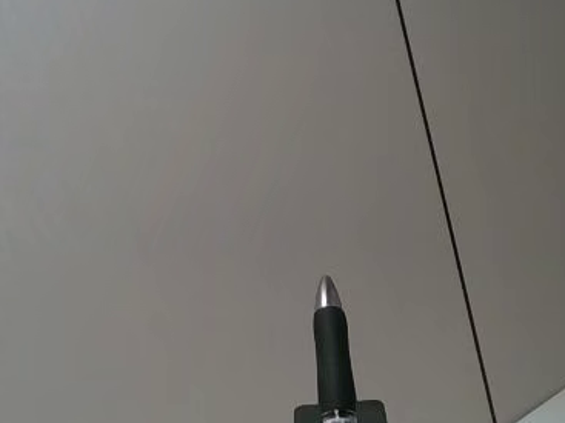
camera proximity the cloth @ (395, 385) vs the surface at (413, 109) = not in frame
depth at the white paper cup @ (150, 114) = no white paper cup in this image
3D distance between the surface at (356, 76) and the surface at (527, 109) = 7.5in
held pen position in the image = (331, 368)
